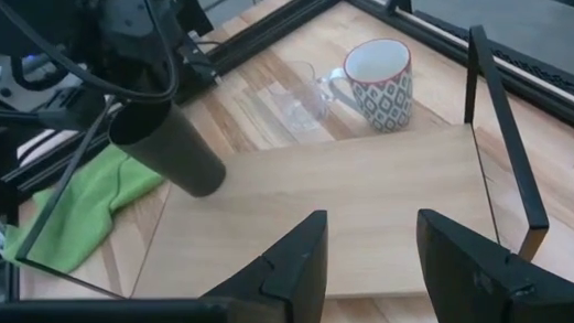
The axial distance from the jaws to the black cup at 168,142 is 0.262 m.
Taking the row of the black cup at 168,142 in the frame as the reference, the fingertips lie below it.
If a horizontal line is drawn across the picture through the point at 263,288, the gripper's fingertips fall above it.
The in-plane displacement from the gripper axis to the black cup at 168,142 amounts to 0.191 m to the left and 0.058 m down.
